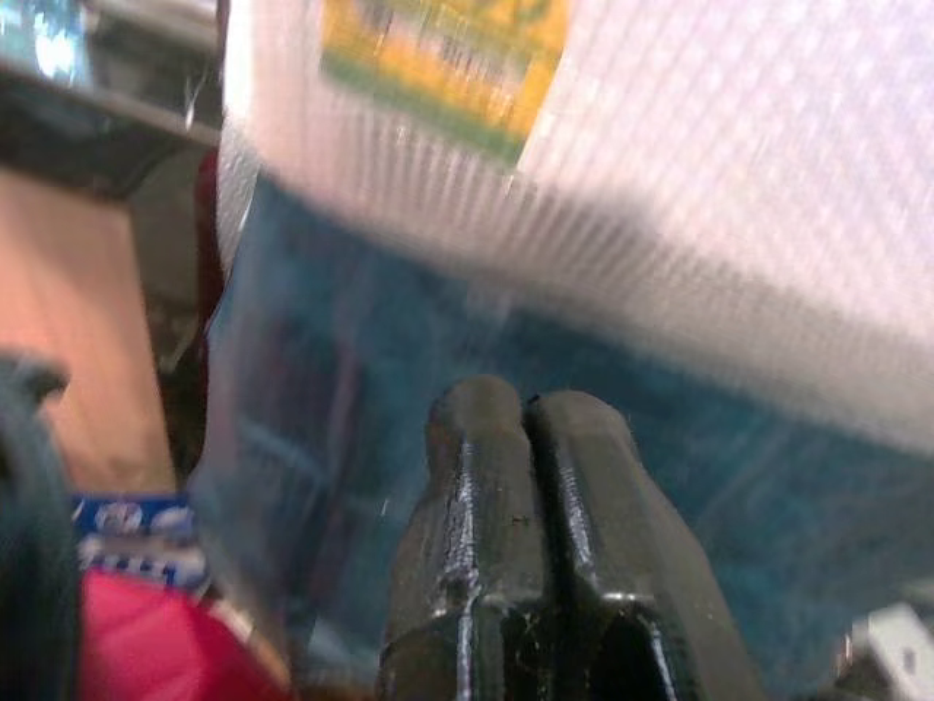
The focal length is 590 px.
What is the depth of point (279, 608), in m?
0.518
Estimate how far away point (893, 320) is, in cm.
23.9
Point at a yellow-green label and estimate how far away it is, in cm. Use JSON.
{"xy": [438, 60], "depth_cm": 19.5}
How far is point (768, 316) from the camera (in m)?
0.248
